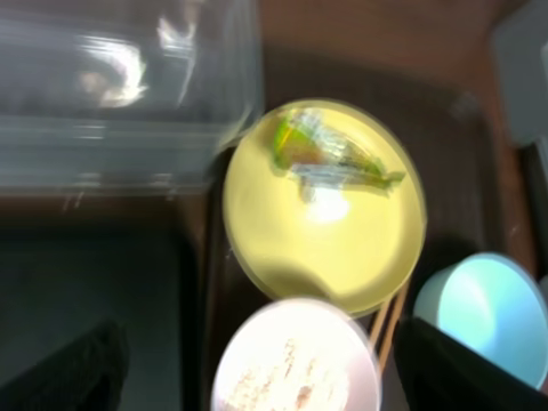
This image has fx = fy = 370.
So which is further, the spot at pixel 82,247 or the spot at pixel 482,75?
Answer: the spot at pixel 482,75
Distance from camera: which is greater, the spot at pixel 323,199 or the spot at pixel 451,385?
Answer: the spot at pixel 323,199
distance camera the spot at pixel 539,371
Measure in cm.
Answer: 31.4 cm
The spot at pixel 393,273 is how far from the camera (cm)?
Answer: 32.9 cm
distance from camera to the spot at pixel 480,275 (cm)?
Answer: 34.7 cm
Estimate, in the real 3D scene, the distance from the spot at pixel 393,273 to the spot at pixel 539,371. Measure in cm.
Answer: 14.1 cm
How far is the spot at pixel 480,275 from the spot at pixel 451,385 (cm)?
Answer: 32.0 cm
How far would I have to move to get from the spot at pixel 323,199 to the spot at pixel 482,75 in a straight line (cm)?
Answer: 29.9 cm
